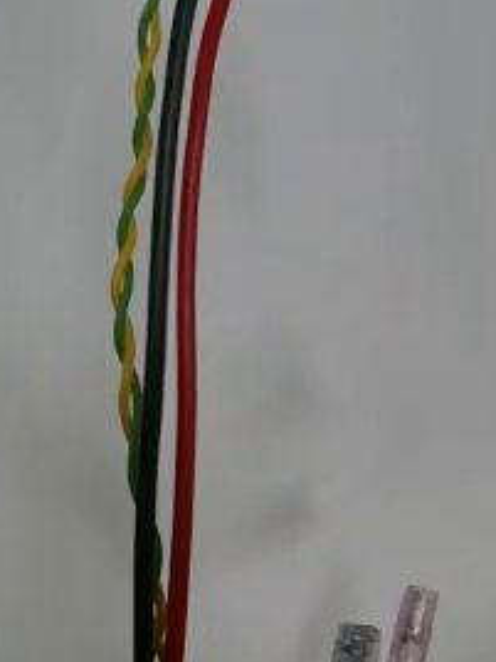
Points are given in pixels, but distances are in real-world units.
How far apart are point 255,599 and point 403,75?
102mm

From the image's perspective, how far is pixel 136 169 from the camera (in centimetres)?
16.0

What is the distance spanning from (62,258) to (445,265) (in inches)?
2.63

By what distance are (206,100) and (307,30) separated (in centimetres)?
2.0

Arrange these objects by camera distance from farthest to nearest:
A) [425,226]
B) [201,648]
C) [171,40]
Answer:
[201,648] > [425,226] > [171,40]

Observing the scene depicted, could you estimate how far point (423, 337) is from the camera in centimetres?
17.9

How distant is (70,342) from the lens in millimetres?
170

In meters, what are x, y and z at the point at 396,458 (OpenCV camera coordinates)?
(0.027, 0.024, 0.186)

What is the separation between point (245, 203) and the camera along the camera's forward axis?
0.166m

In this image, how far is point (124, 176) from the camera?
0.531 ft

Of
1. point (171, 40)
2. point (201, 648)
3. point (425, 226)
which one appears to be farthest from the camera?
point (201, 648)

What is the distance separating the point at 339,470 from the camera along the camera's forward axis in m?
0.186

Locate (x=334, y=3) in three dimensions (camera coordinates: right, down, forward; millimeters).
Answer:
(14, -53, 157)

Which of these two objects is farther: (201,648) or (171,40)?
(201,648)

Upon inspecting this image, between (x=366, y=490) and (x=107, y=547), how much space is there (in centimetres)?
5.0

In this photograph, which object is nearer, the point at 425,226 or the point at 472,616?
the point at 425,226

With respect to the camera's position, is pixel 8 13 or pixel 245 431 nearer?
pixel 8 13

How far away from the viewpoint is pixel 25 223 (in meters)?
0.162

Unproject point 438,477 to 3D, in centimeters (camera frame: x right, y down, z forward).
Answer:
(3.6, 2.8, 18.9)

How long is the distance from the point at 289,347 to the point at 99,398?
0.035m

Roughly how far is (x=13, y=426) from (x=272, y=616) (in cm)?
6.5

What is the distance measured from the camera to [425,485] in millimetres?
189

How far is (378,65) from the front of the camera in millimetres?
162
